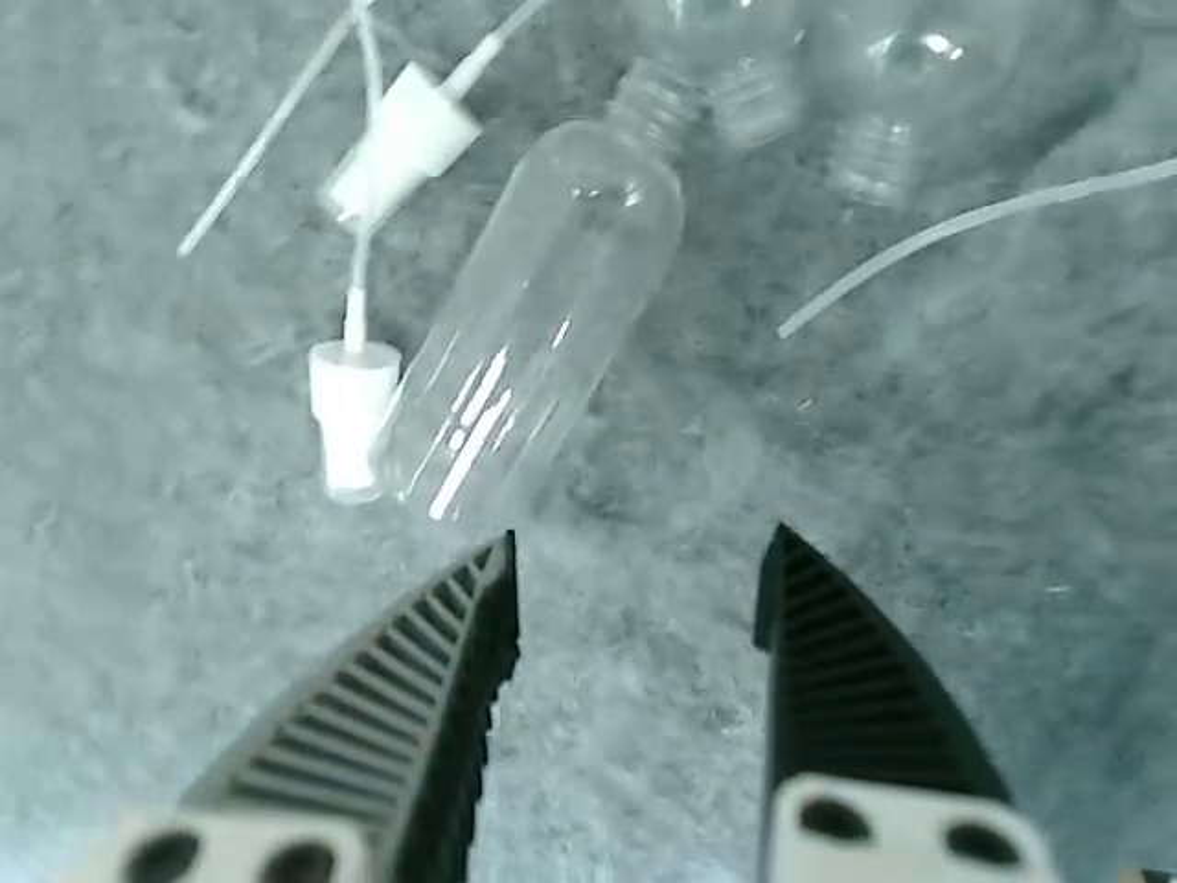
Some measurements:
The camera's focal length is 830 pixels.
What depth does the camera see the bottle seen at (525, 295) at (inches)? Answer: Around 7.5 inches.
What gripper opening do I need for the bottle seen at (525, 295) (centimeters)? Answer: Around 4.0 centimeters across.
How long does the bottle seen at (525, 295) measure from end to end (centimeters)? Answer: It's about 11.7 centimeters long.
